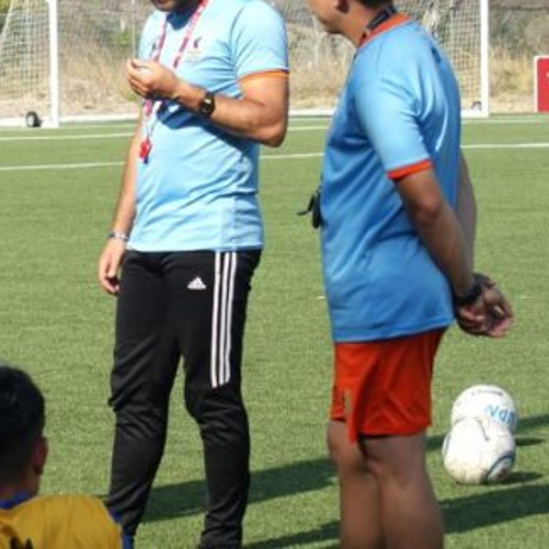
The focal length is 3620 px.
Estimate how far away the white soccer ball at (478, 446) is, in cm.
1269.1
